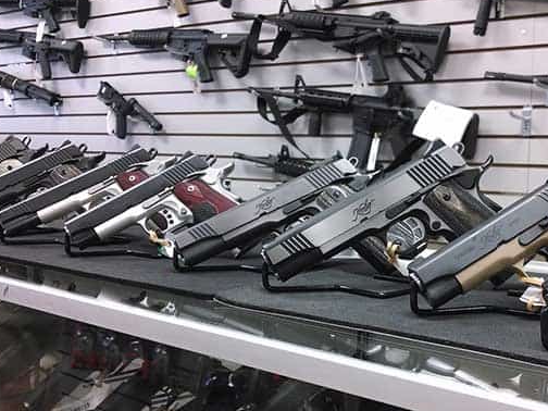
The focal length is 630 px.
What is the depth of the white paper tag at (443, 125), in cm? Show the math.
Edges: (418, 117), (466, 131)
Actual size: about 18.1 cm
Size in the image = sqrt((466 - 418)^2 + (131 - 117)^2) = 50 px
Distance = focal length * actual size / size in the image = 630 * 18.1 / 50 = 228.1 cm
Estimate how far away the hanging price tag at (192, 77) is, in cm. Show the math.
Edges: (189, 60), (196, 93)
Actual size: about 16.1 cm
Size in the image = sqrt((196 - 189)^2 + (93 - 60)^2) = 34 px
Distance = focal length * actual size / size in the image = 630 * 16.1 / 34 = 298.3 cm
